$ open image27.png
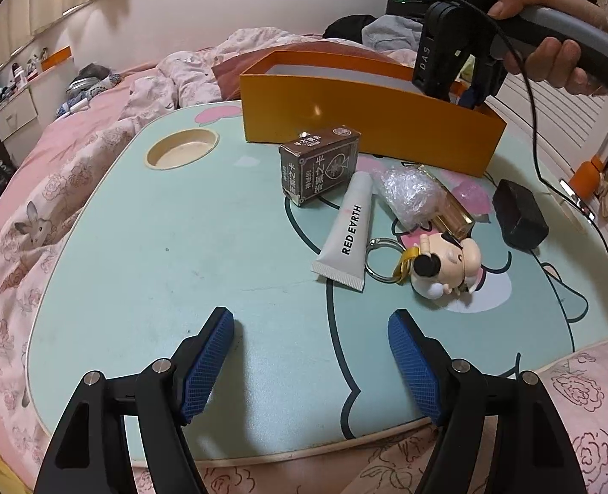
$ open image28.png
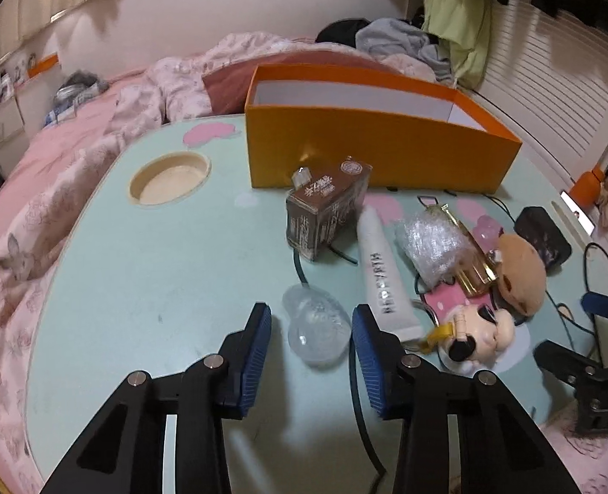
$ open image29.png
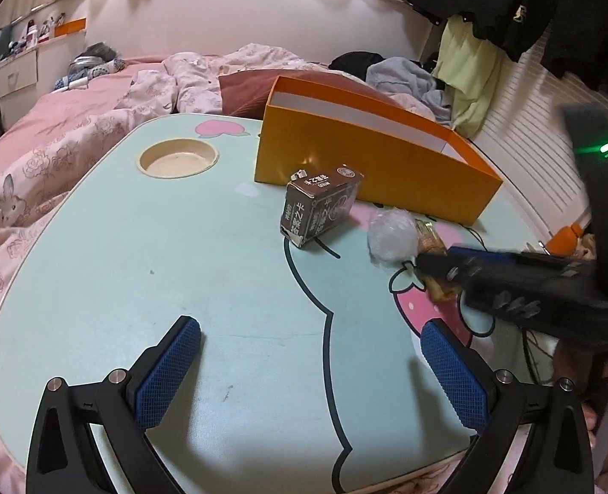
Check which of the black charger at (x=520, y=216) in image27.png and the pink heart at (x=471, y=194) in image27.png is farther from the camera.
pink heart
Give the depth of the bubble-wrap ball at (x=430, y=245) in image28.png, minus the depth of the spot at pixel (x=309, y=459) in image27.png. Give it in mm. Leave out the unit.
49
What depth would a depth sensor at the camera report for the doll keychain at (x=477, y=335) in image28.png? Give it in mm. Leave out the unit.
93
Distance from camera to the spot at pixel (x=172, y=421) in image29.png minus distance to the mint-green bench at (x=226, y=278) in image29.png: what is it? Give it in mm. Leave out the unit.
-58
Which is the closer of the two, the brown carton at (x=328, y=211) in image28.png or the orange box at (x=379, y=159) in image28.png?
brown carton
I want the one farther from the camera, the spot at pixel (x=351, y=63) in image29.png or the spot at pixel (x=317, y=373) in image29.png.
spot at pixel (x=351, y=63) in image29.png
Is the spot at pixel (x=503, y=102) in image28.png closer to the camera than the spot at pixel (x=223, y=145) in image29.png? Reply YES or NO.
NO
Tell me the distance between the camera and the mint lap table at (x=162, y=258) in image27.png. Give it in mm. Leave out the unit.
145
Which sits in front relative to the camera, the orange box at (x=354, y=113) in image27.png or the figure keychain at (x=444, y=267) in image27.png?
figure keychain
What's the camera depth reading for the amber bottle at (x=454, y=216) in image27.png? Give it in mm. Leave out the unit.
155
